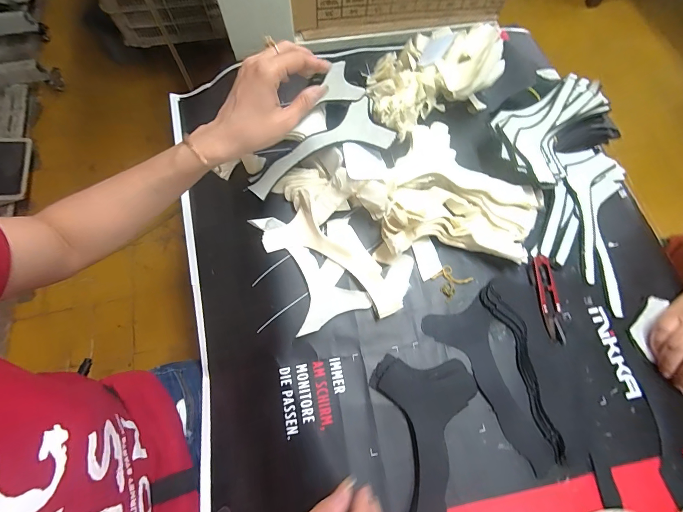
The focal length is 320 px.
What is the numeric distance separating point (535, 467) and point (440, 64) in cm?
48.4

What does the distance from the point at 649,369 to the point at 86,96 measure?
1993mm

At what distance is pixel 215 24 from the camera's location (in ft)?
3.915

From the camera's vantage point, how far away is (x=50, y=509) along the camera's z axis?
0.648ft

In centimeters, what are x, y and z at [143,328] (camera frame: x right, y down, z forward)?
(-68.4, 25.2, 110.9)

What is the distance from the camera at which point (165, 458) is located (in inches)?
14.33

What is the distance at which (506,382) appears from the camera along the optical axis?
35.6cm

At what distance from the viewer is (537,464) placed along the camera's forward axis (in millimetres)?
329

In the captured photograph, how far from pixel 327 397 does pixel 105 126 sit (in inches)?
67.14

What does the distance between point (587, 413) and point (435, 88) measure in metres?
0.427

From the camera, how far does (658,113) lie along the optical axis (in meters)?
1.516

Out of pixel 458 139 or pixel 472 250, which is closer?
pixel 472 250

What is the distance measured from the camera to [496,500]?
320mm

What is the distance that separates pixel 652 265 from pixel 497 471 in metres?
0.321

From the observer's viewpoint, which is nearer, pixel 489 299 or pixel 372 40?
pixel 489 299

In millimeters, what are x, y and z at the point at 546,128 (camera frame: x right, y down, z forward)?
(265, -164, 415)

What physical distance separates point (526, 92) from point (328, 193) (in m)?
0.327

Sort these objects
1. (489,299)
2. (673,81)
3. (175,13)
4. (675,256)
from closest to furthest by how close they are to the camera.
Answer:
1. (489,299)
2. (675,256)
3. (175,13)
4. (673,81)

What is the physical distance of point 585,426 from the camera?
344mm

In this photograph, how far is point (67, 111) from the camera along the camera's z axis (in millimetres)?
1401

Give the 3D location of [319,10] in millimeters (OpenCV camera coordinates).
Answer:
(-34, -379, 496)

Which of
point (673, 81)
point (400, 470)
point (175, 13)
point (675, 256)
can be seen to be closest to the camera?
point (400, 470)

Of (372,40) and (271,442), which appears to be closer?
(271,442)
